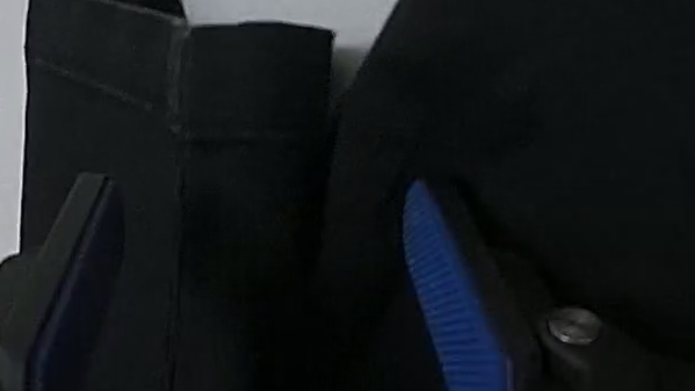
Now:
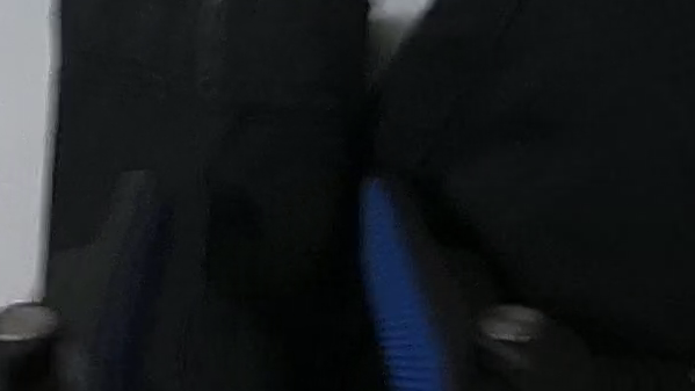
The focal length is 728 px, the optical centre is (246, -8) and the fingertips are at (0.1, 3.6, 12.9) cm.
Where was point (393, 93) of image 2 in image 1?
[349, 119]
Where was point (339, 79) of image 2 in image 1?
[299, 110]
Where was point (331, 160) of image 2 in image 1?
[290, 188]
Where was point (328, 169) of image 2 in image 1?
[288, 196]
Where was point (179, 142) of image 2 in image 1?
[149, 172]
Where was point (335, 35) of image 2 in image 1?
[297, 66]
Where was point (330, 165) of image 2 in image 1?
[289, 192]
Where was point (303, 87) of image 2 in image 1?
[265, 118]
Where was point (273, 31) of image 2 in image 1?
[237, 64]
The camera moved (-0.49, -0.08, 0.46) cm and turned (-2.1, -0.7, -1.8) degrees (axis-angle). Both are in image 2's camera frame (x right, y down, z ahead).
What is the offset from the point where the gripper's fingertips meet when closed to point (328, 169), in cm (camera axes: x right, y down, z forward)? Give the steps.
Match in image 1: (288, 196)
Lens distortion: too large to triangulate
Depth by eye ≈ 13.6 cm
Right of the camera = (x − centre x) × depth ÷ focal length = (328 − 246) × 13.6 ÷ 728 = 1.5 cm
Down from the camera = (y − centre y) × depth ÷ focal length = (169 − (-8)) × 13.6 ÷ 728 = 3.3 cm
From the fingertips = (right, down, depth) − fingertips = (1.5, 3.3, 13.6) − (0.1, 3.6, 12.9) = (1.4, -0.3, 0.7) cm
Between the fingers? maybe
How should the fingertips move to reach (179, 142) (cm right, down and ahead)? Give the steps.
Match in image 1: (149, 172)
Lens distortion: too large to triangulate
Depth by eye ≈ 14.8 cm
Right of the camera = (x − centre x) × depth ÷ focal length = (179 − 246) × 14.8 ÷ 728 = -1.4 cm
Down from the camera = (y − centre y) × depth ÷ focal length = (142 − (-8)) × 14.8 ÷ 728 = 3.0 cm
From the fingertips = (right, down, depth) − fingertips = (-1.4, 3.0, 14.8) − (0.1, 3.6, 12.9) = (-1.5, -0.6, 1.9) cm
Between the fingers? no
